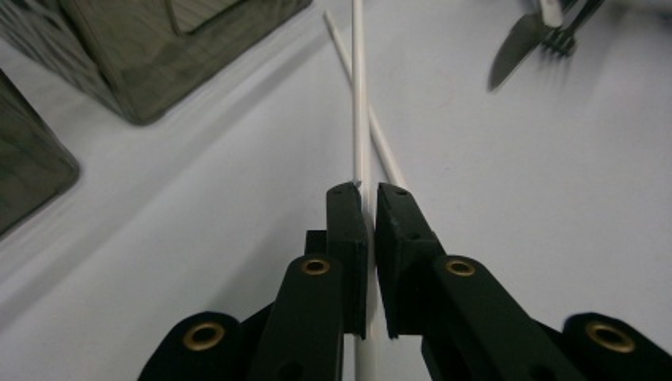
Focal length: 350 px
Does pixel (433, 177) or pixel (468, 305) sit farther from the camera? Pixel (433, 177), I'd say.
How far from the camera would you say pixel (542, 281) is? That's 15 cm.
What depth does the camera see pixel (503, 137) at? Somewhere near 19 cm.
